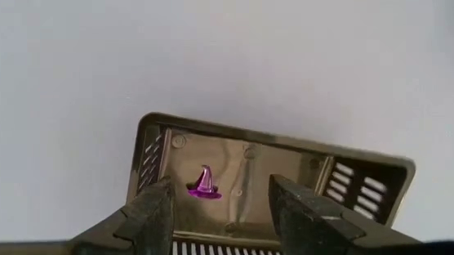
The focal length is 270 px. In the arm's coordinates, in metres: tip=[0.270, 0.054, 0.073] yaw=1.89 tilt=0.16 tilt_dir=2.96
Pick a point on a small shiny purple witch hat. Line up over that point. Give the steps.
Small shiny purple witch hat: pixel (203, 184)
Where the gripper would land: (203, 151)
Error right in the image ≈ 0.000 m
Error up in the image ≈ -0.023 m
Image right, in the arm's axes = (cos(yaw), sin(yaw)) = (cos(1.89), sin(1.89)) = (-0.314, 0.949)
Image up, in the arm's axes = (-sin(yaw), cos(yaw)) = (-0.949, -0.314)
Move = error right * image right + error up * image up = 0.000 * (-0.314, 0.949) + (-0.023) * (-0.949, -0.314) = (0.022, 0.007) m
Goal = tip + move = (0.270, 0.054) + (0.022, 0.007) = (0.292, 0.061) m
Distance to move = sqrt(0.022^2 + 0.007^2) = 0.023 m
Lined up before the move (within 0.02 m)? 0.023 >= 0.02, so no
